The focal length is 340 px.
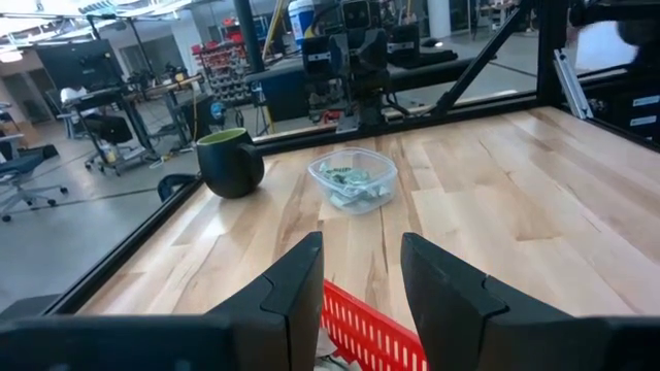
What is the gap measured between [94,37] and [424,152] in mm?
4501

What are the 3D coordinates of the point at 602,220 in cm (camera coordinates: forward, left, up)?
(37.8, -30.9, -3.6)

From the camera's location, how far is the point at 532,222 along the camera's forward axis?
1.301ft

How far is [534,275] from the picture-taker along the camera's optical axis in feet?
1.086

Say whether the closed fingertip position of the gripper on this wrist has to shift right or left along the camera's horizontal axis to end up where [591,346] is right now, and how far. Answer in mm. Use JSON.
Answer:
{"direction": "right", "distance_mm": 19}

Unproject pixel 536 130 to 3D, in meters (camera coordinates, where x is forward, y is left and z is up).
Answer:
(0.596, -0.367, 0.105)

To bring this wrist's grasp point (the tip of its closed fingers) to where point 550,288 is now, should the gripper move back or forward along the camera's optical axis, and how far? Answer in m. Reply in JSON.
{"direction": "forward", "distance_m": 0.206}

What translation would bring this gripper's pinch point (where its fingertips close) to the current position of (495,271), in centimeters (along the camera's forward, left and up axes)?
(23.6, -15.9, -6.7)

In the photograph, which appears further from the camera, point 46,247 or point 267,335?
point 46,247

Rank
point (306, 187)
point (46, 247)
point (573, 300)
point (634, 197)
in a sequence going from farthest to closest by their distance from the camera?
point (46, 247)
point (306, 187)
point (634, 197)
point (573, 300)

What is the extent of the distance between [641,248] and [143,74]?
5018mm

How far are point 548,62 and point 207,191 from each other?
2.476ft

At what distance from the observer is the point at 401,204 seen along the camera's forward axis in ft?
1.598

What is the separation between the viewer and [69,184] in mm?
3822

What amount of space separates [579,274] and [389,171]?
0.886 feet

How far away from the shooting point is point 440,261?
0.083 metres

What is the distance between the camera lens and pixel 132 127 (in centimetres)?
429.3

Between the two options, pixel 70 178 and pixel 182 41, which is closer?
pixel 70 178

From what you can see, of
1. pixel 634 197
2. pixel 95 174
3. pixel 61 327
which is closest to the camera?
pixel 61 327

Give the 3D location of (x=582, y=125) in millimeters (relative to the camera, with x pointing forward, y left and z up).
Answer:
(575, -434, 111)

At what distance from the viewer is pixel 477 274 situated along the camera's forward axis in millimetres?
75

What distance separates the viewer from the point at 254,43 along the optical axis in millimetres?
1096

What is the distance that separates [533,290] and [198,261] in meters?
0.409

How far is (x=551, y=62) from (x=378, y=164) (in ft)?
1.499

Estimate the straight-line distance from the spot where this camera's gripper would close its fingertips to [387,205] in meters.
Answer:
0.387

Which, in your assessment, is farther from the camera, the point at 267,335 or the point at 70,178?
the point at 70,178

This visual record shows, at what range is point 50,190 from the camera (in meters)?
3.749
